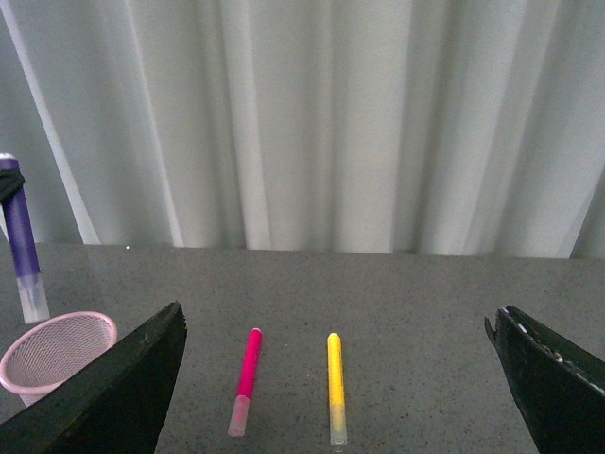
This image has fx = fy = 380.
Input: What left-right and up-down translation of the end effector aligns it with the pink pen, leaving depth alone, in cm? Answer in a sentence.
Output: To point right at the pink pen, I need to shift 6.7 cm left and 27.3 cm down.
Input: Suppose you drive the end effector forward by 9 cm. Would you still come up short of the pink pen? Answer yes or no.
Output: Yes.
